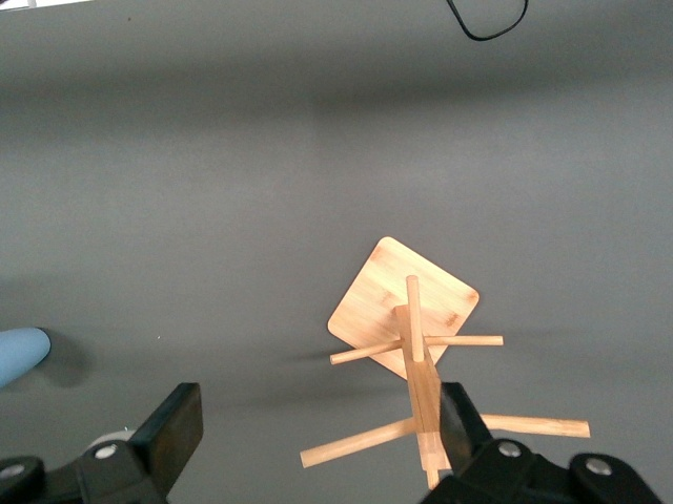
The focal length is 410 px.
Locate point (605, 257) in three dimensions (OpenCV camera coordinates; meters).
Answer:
(0.368, 0.006, 0.558)

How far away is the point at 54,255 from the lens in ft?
2.056

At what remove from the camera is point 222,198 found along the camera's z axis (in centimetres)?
59.7

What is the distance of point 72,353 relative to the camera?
638 mm

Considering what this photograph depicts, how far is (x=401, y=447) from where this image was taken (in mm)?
606

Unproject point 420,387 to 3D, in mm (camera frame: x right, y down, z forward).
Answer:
(62, 103, 311)

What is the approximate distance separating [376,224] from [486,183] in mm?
161

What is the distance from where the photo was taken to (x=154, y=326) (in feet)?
2.043

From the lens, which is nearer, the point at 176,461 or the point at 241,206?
the point at 176,461

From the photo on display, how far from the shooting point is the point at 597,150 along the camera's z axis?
0.547 m

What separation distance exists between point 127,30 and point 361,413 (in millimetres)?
660

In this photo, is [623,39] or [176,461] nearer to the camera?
[176,461]

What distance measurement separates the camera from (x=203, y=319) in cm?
61.5

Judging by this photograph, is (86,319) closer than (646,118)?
No

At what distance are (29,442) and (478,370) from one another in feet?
2.370

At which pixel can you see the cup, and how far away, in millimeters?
[20, 355], 593 millimeters

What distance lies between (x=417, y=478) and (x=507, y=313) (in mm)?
282

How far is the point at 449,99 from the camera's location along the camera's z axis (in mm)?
558
